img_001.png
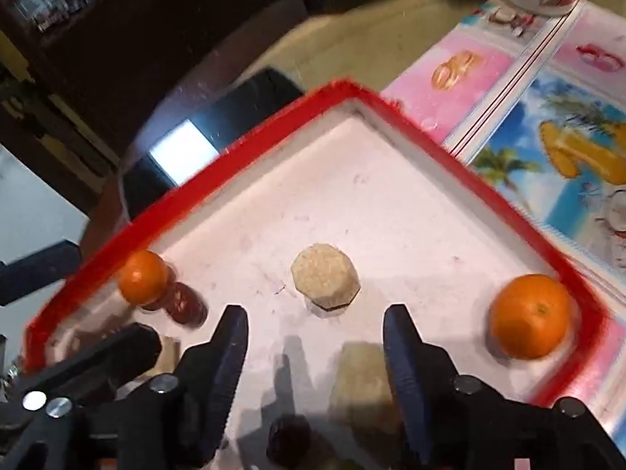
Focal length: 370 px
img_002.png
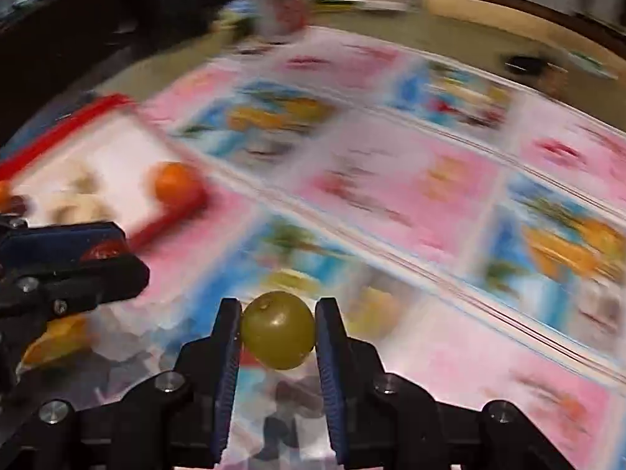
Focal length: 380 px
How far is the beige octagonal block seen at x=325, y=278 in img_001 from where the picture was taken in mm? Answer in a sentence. The depth of the beige octagonal block seen at x=325, y=278 in img_001 is 154mm.
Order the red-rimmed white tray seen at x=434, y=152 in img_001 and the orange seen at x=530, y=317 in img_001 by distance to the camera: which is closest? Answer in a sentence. Comparing the red-rimmed white tray seen at x=434, y=152 in img_001 and the orange seen at x=530, y=317 in img_001, the smaller distance from the camera belongs to the orange.
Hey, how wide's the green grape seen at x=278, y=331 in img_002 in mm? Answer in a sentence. To fit around the green grape seen at x=278, y=331 in img_002, the fingers should spread 24mm.
